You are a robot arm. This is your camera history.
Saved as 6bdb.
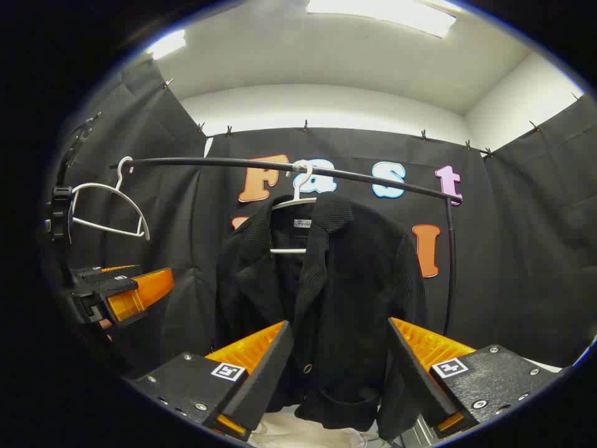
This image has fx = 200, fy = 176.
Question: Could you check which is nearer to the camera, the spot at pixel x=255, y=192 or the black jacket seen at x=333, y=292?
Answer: the black jacket seen at x=333, y=292

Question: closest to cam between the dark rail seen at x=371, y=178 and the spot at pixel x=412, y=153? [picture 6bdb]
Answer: the dark rail seen at x=371, y=178

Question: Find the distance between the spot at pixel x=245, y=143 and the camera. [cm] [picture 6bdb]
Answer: 127.0 cm

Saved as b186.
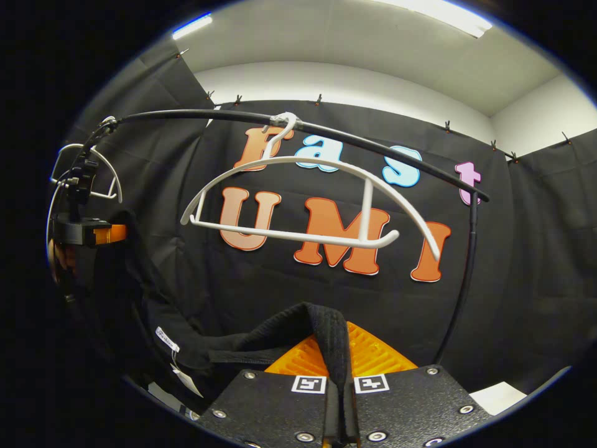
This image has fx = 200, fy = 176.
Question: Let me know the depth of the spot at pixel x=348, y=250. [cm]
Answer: 85.4 cm

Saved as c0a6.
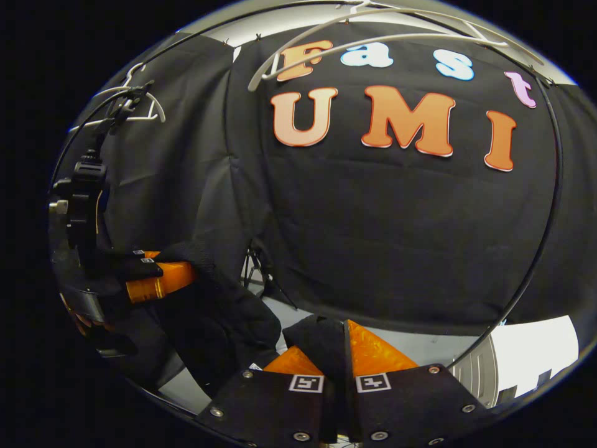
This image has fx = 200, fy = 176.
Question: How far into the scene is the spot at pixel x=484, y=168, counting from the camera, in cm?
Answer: 51.3 cm

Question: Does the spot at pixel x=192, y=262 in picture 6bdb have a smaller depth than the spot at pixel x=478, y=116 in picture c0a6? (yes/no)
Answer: no

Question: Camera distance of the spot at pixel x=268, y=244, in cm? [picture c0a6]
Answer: 105.1 cm

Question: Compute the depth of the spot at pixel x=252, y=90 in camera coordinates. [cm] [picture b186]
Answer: 142.0 cm

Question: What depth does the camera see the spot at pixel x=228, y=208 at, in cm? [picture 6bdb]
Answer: 118.5 cm

